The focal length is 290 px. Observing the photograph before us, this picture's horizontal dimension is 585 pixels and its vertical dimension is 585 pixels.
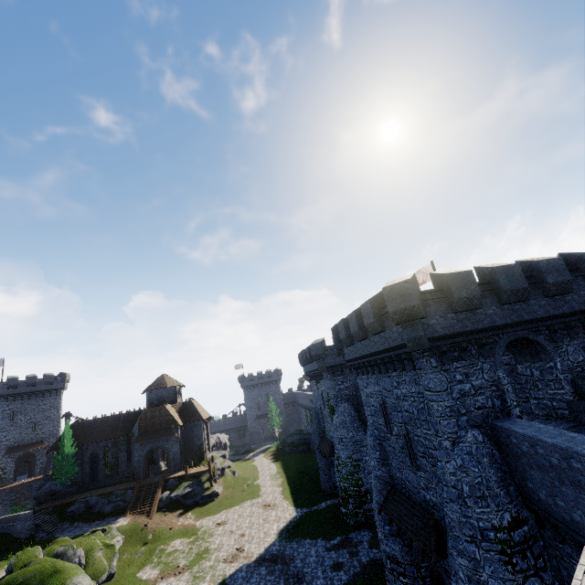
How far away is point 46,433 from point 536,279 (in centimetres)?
7412

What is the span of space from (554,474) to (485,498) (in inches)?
114

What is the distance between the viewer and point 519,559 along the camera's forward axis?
10.3 metres

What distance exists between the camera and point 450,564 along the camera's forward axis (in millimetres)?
12141

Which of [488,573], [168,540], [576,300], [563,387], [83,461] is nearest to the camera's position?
[488,573]

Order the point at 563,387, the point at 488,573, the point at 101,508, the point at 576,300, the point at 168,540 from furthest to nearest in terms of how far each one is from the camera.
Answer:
the point at 101,508, the point at 168,540, the point at 576,300, the point at 563,387, the point at 488,573

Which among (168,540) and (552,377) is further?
(168,540)

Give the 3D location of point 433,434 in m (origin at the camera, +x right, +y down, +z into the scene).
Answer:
(6.36, 6.40, 13.17)

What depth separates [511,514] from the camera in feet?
35.9

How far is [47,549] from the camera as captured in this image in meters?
26.3

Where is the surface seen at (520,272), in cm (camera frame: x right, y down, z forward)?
(1085, -93, 1391)

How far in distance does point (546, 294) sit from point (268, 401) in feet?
239

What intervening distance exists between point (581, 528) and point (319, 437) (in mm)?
31563

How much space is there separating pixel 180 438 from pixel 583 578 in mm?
47477

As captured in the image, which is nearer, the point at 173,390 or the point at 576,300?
the point at 576,300

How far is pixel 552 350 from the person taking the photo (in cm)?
1389

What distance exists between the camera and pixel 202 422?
152ft

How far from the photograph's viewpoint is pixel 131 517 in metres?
33.2

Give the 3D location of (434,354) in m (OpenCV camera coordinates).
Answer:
(6.43, 2.79, 13.24)

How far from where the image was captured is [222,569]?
23.3 metres

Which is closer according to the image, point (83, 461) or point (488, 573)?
point (488, 573)

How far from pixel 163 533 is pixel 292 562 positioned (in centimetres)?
1645

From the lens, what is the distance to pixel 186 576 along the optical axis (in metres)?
23.4
